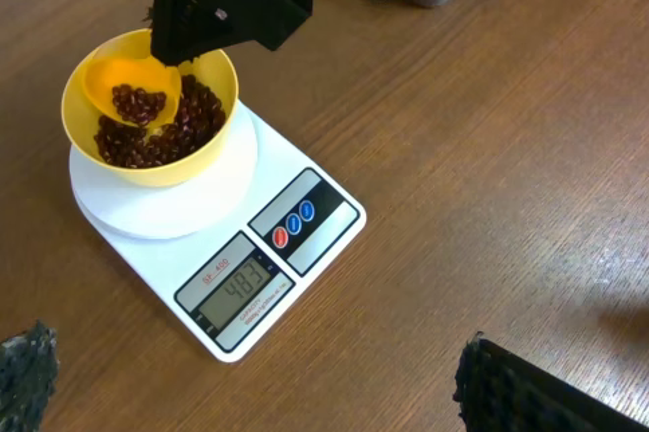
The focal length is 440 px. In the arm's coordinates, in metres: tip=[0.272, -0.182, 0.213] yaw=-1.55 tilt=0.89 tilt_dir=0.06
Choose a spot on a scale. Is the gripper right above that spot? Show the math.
Scale: at (276, 164)
Spot straight below the gripper: (276, 390)
Gap right in the picture ~ 0.002 m
Gap up in the picture ~ 0.161 m
Picture right, in the arm's axes = (cos(yaw), sin(yaw)) = (cos(-1.55), sin(-1.55)) = (0.021, -1.000)
Picture up, in the arm's axes = (-sin(yaw), cos(yaw)) = (1.000, 0.021)
Move = gap right * picture right + gap up * picture up = 0.002 * (0.021, -1.000) + 0.161 * (1.000, 0.021) = (0.161, 0.001) m
Target = tip + move = (0.272, -0.182) + (0.161, 0.001) = (0.433, -0.181) m
Distance to move = sqrt(0.161**2 + 0.001**2) = 0.161 m
Lined up (within 0.02 m)? 0.161 >= 0.02, so no
